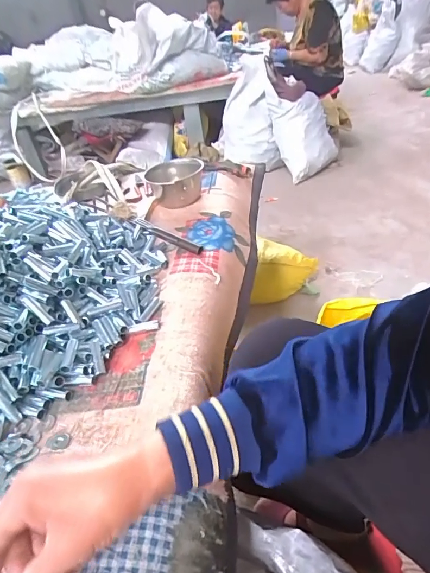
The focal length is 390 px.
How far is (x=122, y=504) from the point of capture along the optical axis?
0.26m

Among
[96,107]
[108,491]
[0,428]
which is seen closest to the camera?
[108,491]

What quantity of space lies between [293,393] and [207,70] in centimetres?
237.8

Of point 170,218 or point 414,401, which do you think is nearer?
point 414,401

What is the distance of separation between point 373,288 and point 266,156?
4.169 ft

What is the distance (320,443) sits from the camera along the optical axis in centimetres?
29.9

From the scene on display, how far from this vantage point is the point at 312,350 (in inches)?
12.51

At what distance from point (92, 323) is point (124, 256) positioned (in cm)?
15.7

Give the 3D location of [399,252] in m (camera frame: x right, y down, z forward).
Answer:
(0.697, -0.128, 1.489)

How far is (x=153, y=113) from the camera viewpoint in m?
2.29

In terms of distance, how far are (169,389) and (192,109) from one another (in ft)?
6.84

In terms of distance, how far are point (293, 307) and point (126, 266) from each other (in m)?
0.84

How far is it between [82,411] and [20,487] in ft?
0.51

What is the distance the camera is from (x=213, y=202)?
31.15 inches

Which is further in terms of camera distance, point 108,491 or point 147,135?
point 147,135

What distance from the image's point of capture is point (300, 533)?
1.385ft

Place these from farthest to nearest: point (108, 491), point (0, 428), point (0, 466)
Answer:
point (0, 428) → point (0, 466) → point (108, 491)

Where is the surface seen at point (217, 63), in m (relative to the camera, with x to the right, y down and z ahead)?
(0.014, -1.318, 2.335)

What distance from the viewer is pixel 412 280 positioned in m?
1.29

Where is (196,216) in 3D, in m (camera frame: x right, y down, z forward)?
(-0.035, -0.131, 0.741)

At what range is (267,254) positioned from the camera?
1.37 meters

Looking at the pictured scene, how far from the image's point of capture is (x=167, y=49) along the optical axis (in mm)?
2224
